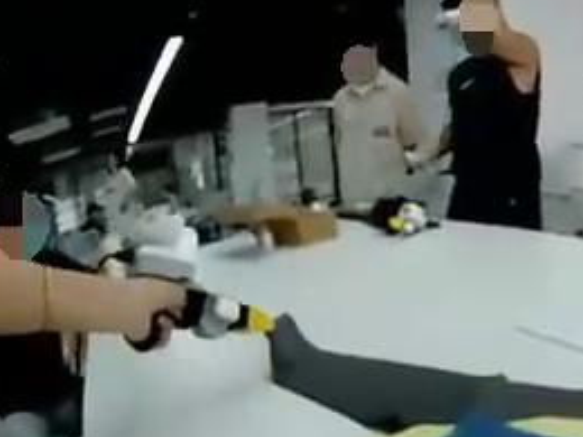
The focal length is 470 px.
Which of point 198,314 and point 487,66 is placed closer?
point 198,314

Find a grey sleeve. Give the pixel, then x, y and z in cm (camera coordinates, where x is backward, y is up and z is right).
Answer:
(377, 391), at (-47.6, -18.4, 9.0)

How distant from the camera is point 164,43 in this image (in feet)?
14.749

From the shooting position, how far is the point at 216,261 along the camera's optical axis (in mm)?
1563

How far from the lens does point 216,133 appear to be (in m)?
5.745

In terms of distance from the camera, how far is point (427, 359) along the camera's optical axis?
534 mm

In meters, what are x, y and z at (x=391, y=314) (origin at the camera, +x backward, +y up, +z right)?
(-0.723, -0.152, 0.157)

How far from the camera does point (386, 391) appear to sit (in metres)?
0.472

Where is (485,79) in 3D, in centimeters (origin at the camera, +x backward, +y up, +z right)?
(-166.9, 56.7, 67.4)

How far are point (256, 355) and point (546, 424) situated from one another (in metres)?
0.417

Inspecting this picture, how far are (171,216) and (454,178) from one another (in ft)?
4.957

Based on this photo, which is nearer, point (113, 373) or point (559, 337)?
point (559, 337)

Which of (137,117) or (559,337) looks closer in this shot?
(559,337)

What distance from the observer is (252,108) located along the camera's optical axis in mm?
5783

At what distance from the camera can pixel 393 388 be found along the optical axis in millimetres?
473

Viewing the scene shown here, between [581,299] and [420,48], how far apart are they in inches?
128.70

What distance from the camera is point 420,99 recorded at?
3.602m

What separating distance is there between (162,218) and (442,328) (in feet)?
1.334
